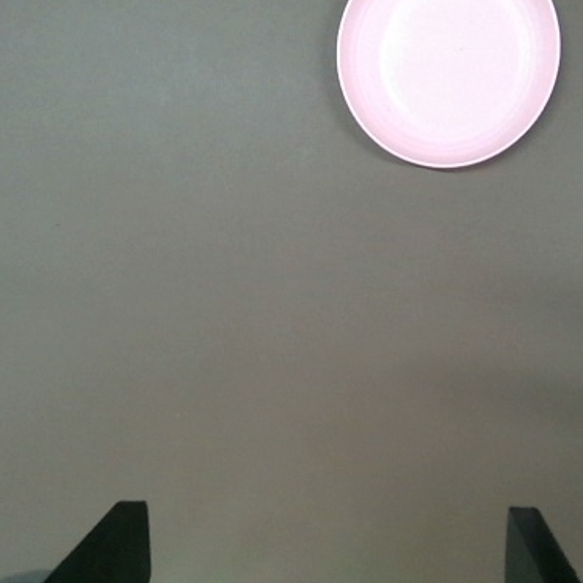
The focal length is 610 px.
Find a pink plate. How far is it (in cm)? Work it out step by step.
Position in the image: (447, 35)
Edge pixels: (337, 49), (558, 49)
Size in the image = 558 − 337 = 221 px
Real size ≈ 19.8 cm
Depth = focal length × real size ÷ size in the image = 610 × 19.8 ÷ 221 = 54.7 cm
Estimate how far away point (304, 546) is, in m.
0.683
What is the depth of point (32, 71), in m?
0.585
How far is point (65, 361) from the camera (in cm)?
64.9
